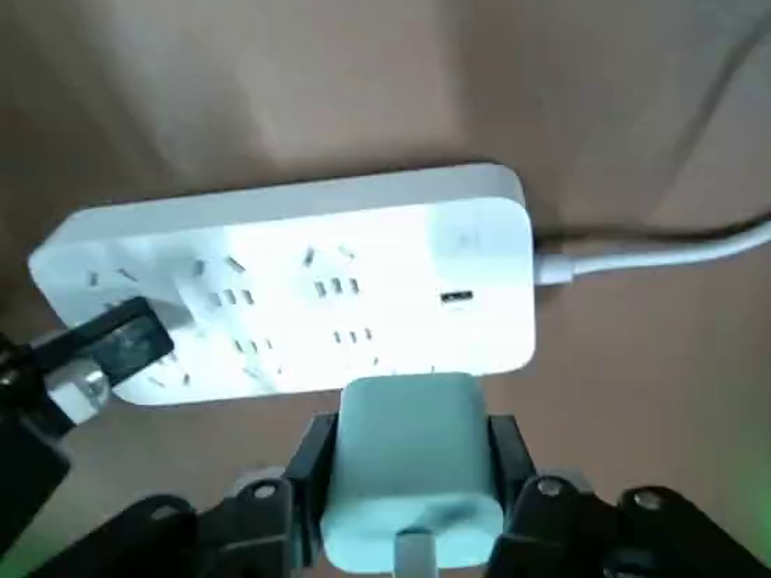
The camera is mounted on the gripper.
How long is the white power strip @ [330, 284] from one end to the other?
About 18.0 cm
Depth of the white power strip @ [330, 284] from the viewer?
About 20.0 cm
